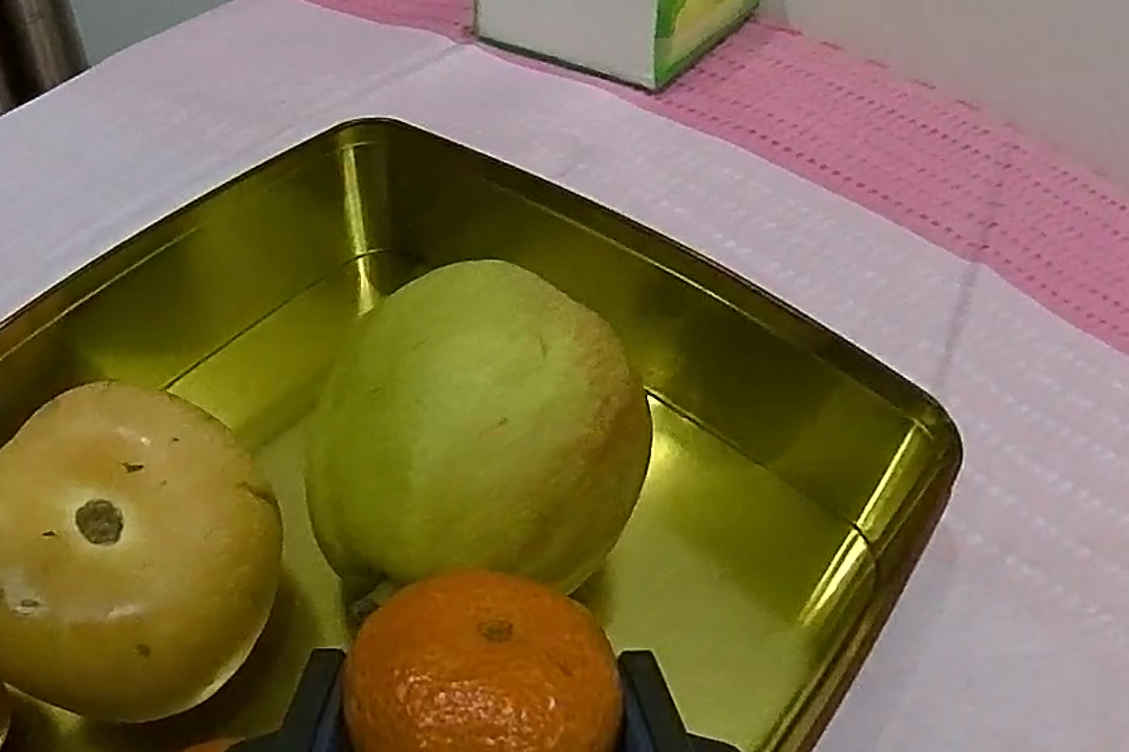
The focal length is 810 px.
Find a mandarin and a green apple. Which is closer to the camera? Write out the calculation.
Mandarin: at (485, 719), depth: about 9.3 cm
Green apple: at (478, 442), depth: about 12.8 cm
Compare the depths: 9.3 < 12.8
Closer: mandarin
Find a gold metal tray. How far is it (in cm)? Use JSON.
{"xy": [800, 351], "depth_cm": 15.8}
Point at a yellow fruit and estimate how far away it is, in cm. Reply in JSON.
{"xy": [117, 554], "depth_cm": 13.2}
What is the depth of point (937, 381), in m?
0.210
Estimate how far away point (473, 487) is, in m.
0.129
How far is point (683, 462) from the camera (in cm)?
19.1
